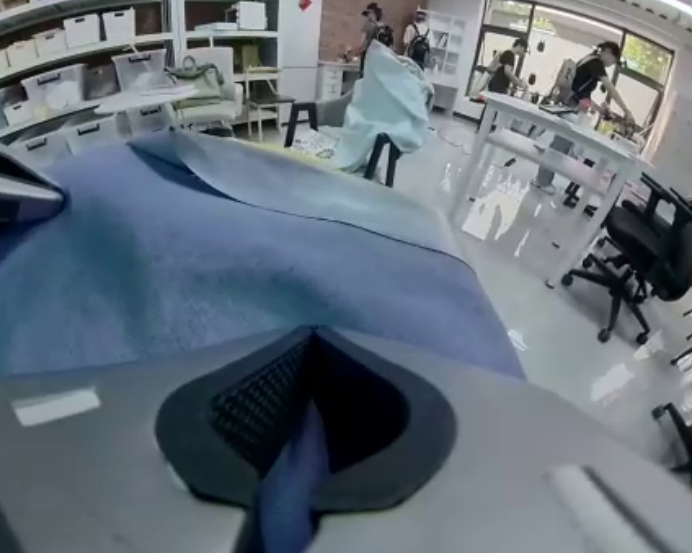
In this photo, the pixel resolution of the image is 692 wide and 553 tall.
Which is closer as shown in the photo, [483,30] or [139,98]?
[139,98]

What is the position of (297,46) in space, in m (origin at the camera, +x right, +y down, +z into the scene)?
(-0.468, -2.447, 1.888)

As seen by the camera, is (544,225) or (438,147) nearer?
(544,225)

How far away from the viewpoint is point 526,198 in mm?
2030

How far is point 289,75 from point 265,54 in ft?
1.21

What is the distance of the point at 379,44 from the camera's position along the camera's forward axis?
689 millimetres

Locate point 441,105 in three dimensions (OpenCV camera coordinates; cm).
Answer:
(217.7, -350.7, 433.5)

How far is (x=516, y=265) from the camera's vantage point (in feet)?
4.51

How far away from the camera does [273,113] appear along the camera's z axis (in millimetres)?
2281

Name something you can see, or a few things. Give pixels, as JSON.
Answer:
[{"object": "cloth", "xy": [271, 265]}]

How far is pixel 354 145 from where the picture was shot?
82.0 cm

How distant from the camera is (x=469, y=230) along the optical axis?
5.051 feet

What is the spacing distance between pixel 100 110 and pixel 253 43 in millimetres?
2111

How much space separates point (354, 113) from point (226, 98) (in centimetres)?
147.6

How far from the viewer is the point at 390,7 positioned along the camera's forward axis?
8.962 ft

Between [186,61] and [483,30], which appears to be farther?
[483,30]

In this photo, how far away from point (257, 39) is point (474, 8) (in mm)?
4462

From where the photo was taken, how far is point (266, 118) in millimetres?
2250
